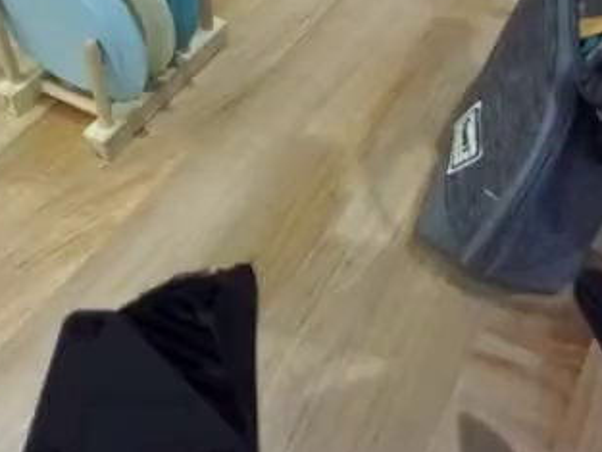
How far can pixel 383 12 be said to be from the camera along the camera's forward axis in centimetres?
48.8

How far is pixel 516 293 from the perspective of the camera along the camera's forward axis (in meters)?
0.35

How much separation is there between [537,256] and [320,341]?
10.6cm

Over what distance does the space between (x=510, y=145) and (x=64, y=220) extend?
222mm

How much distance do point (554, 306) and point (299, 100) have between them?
18.7cm

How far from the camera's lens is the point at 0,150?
1.264 ft

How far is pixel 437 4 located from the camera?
496 millimetres

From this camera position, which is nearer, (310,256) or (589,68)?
(589,68)

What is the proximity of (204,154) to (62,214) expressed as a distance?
0.280ft

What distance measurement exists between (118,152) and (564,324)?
249 mm

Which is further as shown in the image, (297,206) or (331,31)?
(331,31)

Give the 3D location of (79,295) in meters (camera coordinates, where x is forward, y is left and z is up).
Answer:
(0.331, 0.106, -0.033)

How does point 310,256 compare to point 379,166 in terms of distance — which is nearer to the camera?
point 310,256

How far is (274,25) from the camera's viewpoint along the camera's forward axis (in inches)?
18.58

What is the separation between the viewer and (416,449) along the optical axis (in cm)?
29.6

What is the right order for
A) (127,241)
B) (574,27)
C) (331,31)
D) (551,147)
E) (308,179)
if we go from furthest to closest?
(331,31)
(308,179)
(127,241)
(574,27)
(551,147)

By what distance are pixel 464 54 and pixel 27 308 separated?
312mm

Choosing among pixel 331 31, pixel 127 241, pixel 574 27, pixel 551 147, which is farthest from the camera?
pixel 331 31

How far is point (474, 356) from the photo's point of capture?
32.5 centimetres

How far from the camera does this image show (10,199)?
0.36 m

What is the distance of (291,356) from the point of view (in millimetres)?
319

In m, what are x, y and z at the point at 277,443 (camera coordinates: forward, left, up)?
(0.293, 0.010, -0.091)

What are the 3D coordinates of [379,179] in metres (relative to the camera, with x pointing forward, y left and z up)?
(0.390, -0.043, 0.025)
